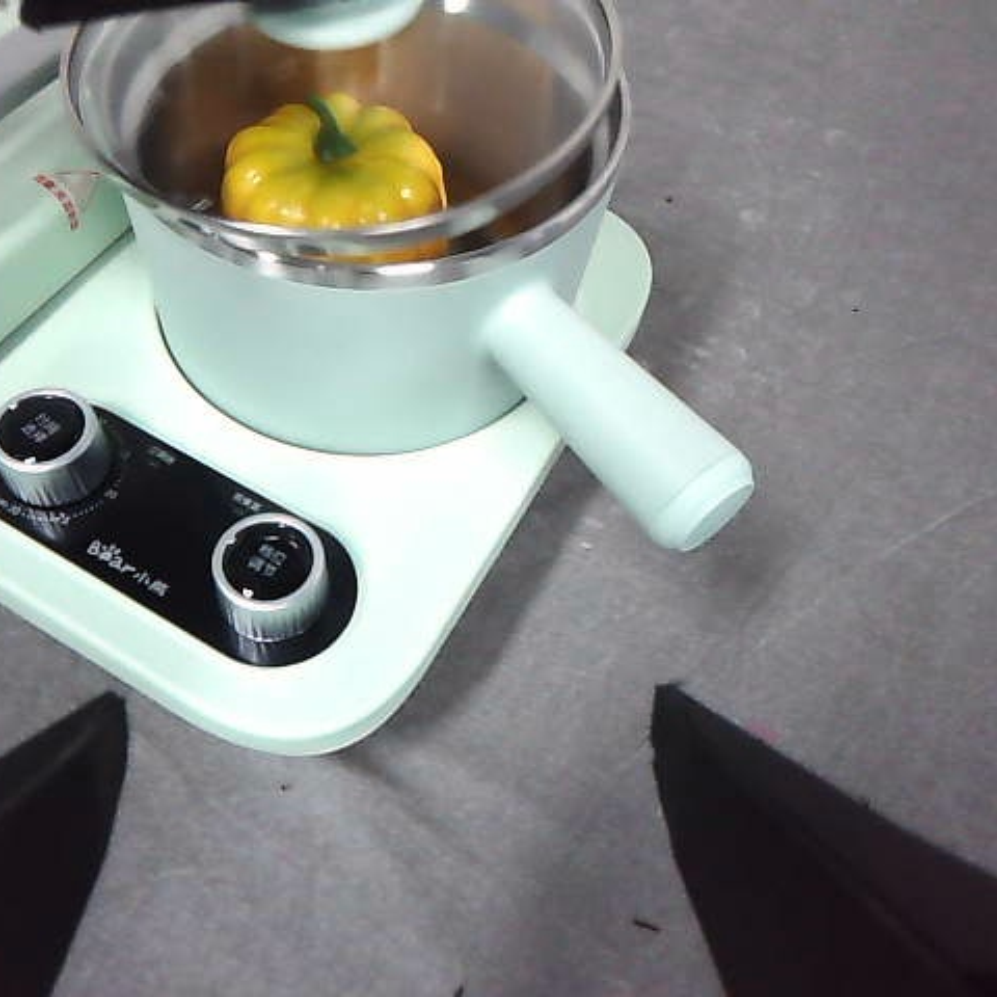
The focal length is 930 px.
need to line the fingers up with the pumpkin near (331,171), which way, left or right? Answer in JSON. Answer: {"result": "left"}
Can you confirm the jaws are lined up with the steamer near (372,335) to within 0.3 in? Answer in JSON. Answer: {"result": false}
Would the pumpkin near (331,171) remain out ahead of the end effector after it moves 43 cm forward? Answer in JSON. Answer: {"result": false}
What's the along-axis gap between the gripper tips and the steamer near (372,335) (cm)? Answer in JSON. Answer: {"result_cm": 15.8}
